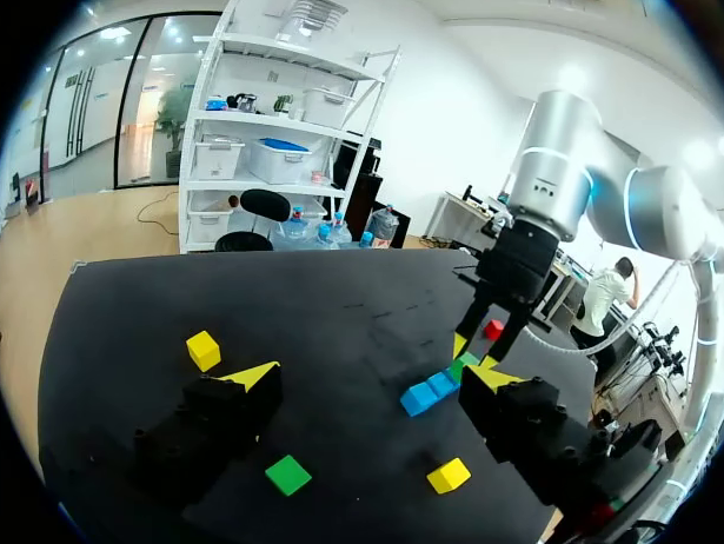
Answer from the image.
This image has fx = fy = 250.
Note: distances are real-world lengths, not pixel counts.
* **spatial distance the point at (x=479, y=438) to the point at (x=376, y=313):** 0.268 meters.
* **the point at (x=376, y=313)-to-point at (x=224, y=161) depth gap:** 0.729 meters.
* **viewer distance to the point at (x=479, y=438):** 0.256 meters.
